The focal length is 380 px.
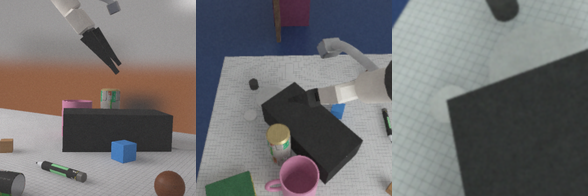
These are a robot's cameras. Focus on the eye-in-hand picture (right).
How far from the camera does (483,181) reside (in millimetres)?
237

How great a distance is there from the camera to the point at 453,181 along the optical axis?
334mm

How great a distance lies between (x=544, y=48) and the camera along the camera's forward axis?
1.157 ft

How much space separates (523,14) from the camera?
38.0 cm

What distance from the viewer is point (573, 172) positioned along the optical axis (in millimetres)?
222
